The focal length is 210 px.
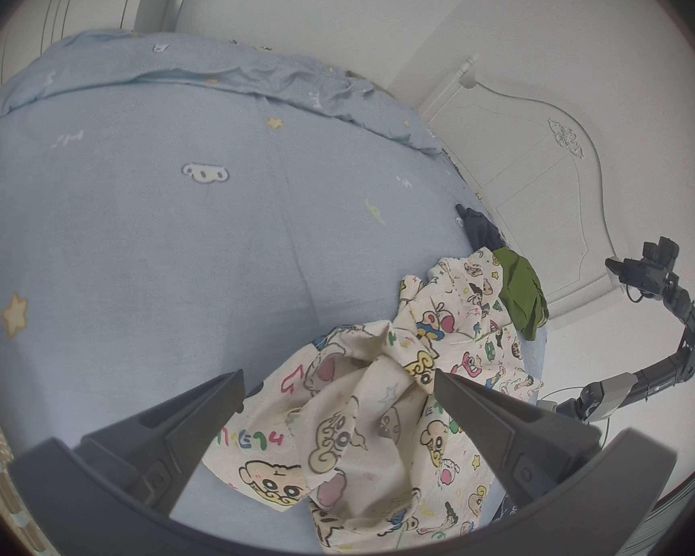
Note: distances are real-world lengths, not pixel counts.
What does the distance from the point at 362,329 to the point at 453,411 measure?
0.334 feet

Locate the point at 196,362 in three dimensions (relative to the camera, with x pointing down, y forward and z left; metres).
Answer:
(0.060, 0.120, 0.105)

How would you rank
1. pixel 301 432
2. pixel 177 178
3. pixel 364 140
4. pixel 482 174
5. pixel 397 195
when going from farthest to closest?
pixel 482 174
pixel 364 140
pixel 397 195
pixel 177 178
pixel 301 432

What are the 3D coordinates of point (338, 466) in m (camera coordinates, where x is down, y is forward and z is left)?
(0.116, 0.102, 0.005)

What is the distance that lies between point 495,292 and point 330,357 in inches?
16.92

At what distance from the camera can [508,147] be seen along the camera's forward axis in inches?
30.06

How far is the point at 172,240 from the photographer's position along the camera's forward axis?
144mm

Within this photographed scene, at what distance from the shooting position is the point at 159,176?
0.508 ft

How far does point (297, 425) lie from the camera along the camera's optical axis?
10.8 centimetres

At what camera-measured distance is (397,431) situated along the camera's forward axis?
142 millimetres

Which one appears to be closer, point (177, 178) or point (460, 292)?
point (177, 178)

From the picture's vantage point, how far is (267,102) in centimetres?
32.2

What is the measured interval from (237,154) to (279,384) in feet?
0.886

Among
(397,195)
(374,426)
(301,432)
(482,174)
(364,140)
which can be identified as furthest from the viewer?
(482,174)

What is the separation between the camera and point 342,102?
0.441 metres

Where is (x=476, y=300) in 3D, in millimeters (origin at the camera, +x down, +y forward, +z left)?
(35, 289, -195)

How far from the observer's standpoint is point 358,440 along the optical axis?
0.408 ft

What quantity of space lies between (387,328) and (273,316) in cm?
9.8

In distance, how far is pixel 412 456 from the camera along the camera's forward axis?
0.399ft

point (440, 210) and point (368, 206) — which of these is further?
point (440, 210)

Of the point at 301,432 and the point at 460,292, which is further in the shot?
the point at 460,292

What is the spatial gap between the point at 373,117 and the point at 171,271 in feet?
2.070

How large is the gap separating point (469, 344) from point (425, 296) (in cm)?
8.4
